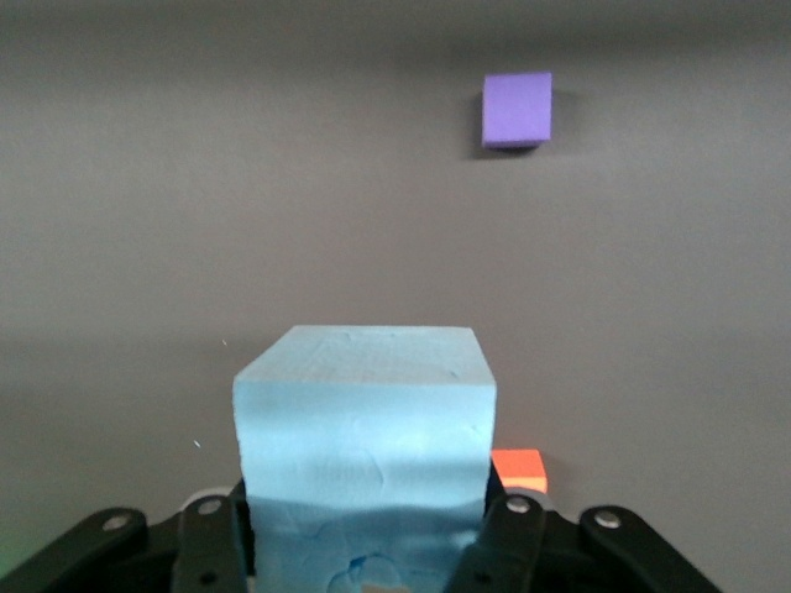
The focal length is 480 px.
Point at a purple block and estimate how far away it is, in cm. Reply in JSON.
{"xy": [518, 110], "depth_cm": 44.8}
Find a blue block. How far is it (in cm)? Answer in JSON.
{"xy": [365, 433], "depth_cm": 9.8}
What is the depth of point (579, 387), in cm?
54.8
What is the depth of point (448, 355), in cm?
12.1
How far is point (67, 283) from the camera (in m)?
0.605
